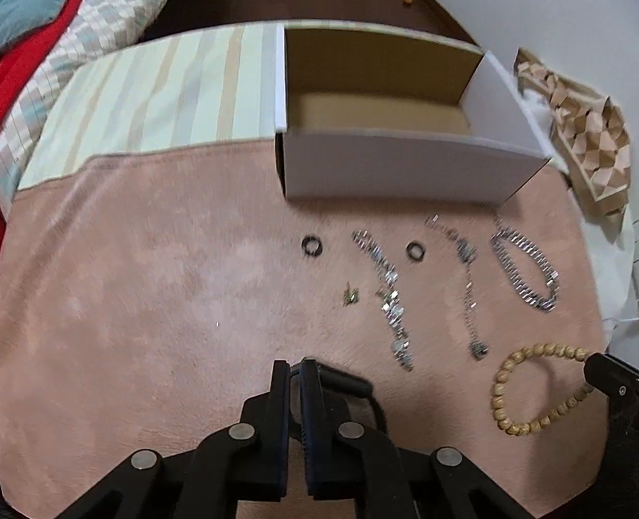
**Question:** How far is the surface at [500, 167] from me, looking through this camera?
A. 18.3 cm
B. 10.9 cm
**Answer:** A

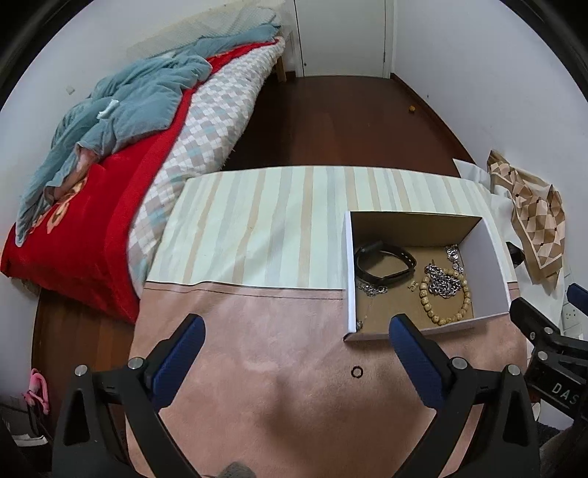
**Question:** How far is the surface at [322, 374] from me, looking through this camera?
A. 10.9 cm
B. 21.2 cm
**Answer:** B

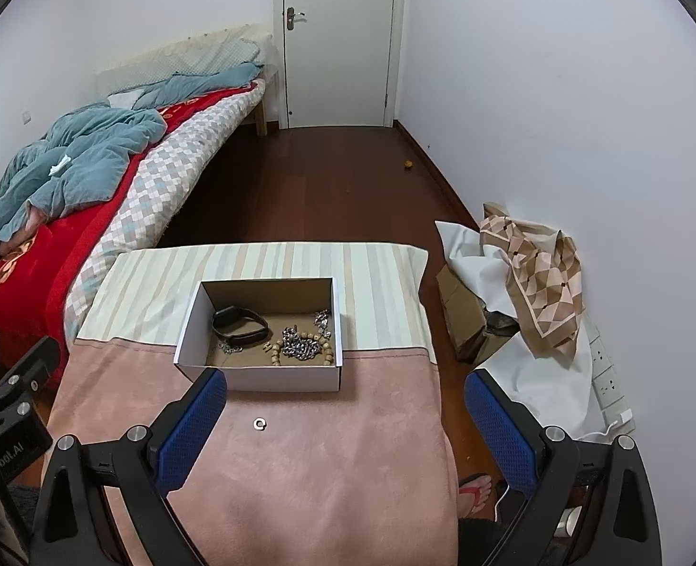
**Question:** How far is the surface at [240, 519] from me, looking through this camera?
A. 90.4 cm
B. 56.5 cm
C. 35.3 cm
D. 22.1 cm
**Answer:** D

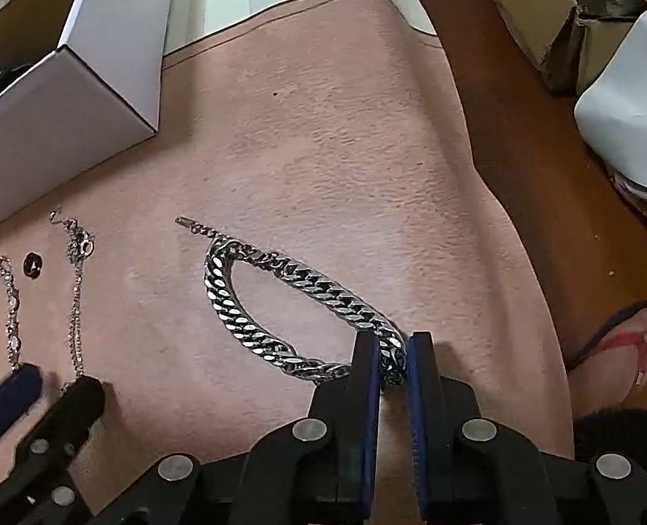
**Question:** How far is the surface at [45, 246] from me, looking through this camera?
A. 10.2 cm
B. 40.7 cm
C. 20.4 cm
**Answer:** C

